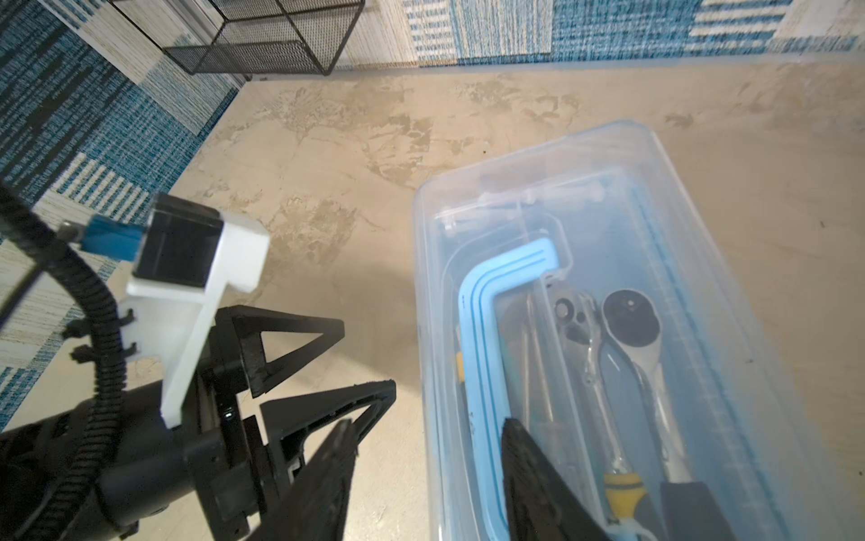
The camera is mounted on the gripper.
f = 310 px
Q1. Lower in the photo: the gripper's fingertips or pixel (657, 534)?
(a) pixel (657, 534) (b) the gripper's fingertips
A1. a

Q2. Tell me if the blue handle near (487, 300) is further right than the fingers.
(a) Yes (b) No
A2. a

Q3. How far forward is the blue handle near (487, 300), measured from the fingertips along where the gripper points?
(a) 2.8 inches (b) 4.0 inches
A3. a

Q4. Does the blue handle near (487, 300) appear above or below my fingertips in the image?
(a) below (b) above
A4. b

